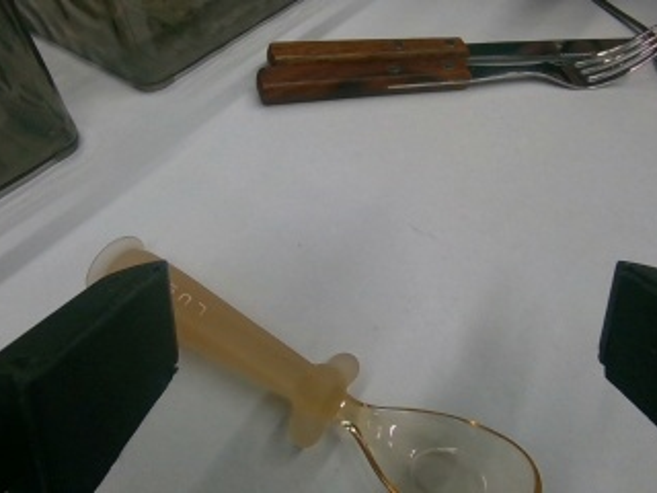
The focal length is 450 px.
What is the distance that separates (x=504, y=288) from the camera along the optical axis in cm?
14.8

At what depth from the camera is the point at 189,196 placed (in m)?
0.17

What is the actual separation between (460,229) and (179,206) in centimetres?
10.3

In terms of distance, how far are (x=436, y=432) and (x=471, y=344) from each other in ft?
0.10

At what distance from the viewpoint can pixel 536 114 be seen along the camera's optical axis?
20.3 centimetres

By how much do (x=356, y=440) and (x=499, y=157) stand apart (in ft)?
0.42

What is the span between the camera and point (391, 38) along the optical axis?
236mm

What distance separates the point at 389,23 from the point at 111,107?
150mm

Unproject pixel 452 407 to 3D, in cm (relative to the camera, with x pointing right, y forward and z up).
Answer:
(3.5, 12.4, -4.6)

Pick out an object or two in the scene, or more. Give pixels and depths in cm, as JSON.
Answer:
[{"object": "thick ribbed handle", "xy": [251, 350], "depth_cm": 12.2}]

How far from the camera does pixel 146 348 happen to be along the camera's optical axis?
0.08m

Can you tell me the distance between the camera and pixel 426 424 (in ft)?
0.40

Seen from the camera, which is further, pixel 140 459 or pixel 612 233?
pixel 612 233

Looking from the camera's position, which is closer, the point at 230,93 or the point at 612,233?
the point at 612,233

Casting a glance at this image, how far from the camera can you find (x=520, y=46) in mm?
227

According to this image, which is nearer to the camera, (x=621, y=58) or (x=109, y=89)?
(x=109, y=89)

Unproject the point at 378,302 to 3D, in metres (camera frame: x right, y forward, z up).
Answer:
(0.016, 0.143, -0.018)

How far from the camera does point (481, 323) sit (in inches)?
5.50
